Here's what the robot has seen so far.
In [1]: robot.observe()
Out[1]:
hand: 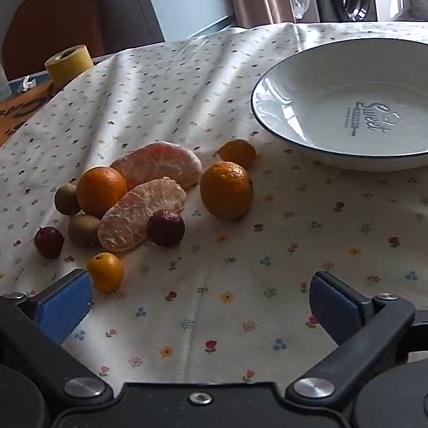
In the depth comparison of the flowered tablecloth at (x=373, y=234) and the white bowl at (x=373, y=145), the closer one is the flowered tablecloth.
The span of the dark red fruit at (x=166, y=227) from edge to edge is 27 mm.
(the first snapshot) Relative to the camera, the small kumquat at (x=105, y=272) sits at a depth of 243 mm.
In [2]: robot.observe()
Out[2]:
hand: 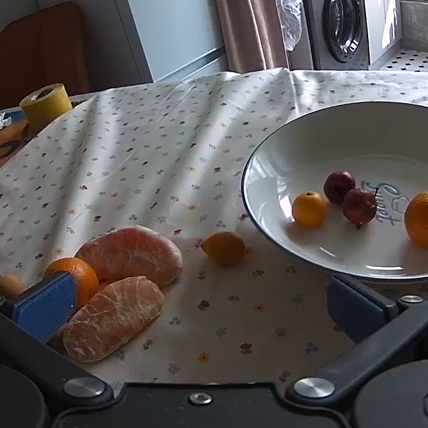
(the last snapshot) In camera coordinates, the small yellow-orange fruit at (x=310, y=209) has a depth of 264 mm.
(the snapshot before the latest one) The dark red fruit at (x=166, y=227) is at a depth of 259 mm.
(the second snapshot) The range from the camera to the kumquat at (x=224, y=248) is 264 mm.
